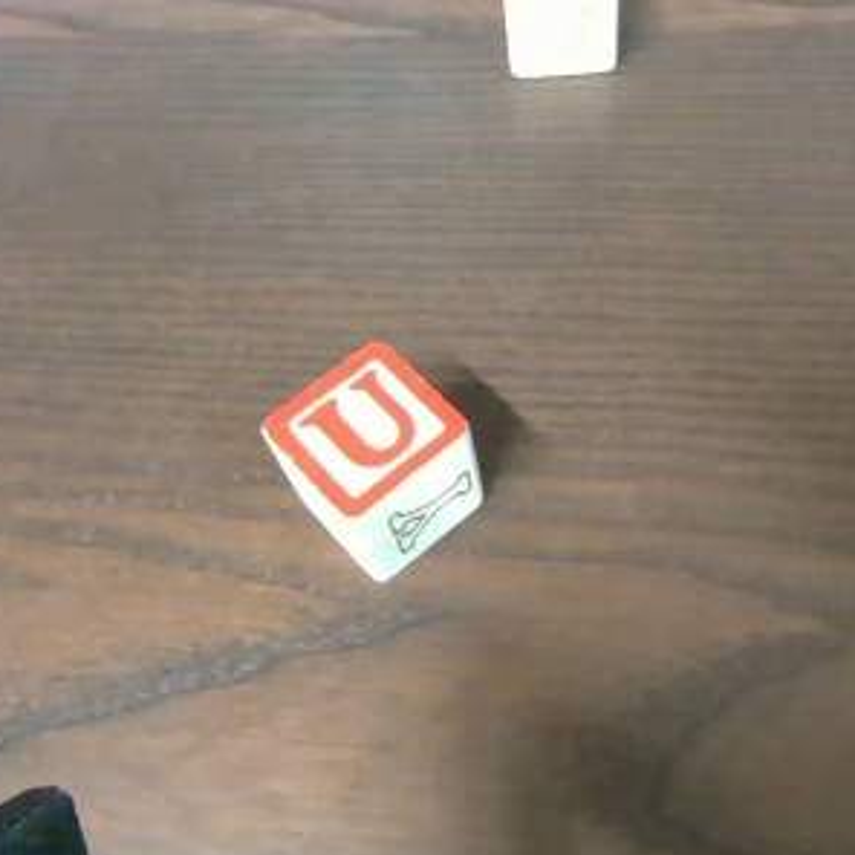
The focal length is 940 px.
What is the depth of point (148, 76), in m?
0.27
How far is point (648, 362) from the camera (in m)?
0.22
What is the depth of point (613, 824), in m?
0.17
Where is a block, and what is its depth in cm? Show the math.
Location: (371, 437)
Endpoints: (319, 380), (443, 535)
Apparent size = √((443 - 319)² + (535 - 380)²) = 198 px
Physical size ≈ 4.0 cm
Depth = focal length × physical size / apparent size = 940 × 4.0 / 198 = 19.0 cm
